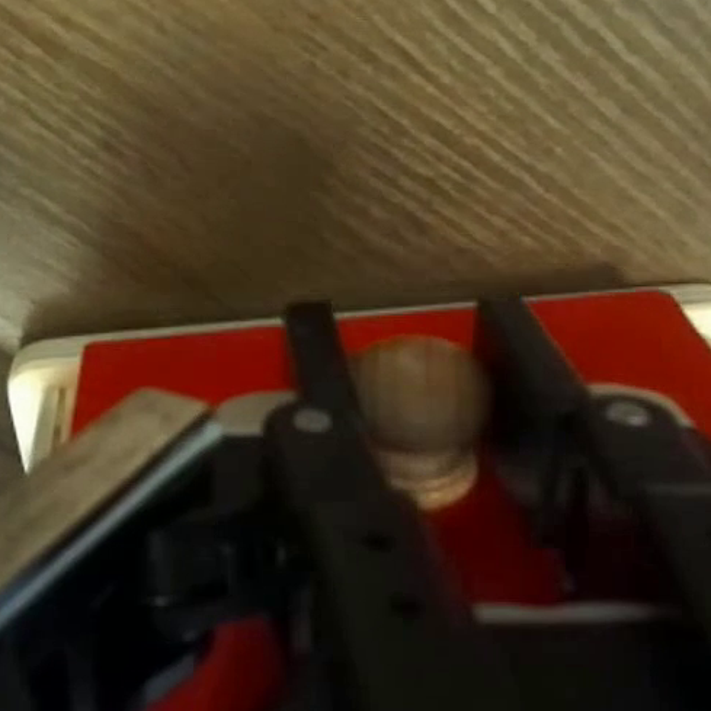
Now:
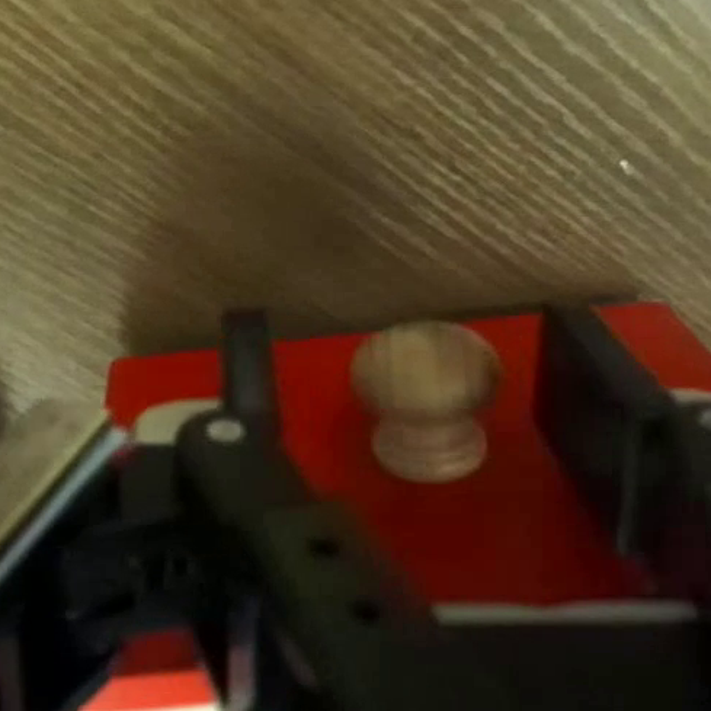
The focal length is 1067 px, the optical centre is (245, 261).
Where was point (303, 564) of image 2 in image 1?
on the gripper
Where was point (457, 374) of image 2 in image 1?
moved
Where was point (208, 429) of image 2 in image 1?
on the gripper
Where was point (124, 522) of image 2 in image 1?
on the gripper
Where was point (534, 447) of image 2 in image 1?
on the gripper
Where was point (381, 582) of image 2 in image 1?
on the gripper
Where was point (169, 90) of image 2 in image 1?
out of view
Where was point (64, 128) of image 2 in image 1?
out of view
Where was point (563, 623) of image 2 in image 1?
on the gripper
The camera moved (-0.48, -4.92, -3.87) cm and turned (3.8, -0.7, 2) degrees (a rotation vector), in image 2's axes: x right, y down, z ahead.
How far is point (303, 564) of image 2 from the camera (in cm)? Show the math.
Same point in image 1: it moves with the camera, so can't triangulate
Estimated depth ≈ 9.6 cm
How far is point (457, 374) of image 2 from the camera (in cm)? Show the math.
Same point in image 1: it moved, so can't triangulate
Estimated depth ≈ 17.8 cm
